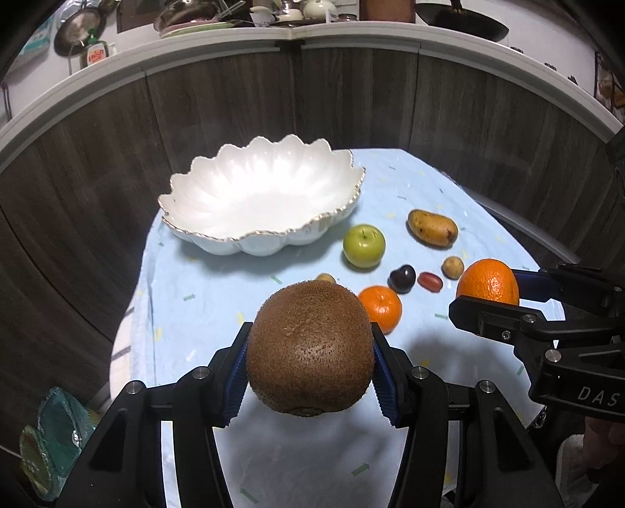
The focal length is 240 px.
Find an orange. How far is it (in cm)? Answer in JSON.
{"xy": [383, 304], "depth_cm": 20.0}
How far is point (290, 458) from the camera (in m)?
0.14
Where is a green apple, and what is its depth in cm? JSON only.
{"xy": [363, 242], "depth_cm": 24.7}
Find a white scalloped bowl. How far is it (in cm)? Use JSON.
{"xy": [259, 198], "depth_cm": 36.8}
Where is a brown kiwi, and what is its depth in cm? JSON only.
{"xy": [311, 339], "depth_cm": 8.3}
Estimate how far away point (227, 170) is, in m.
0.39
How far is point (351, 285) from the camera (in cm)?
25.6
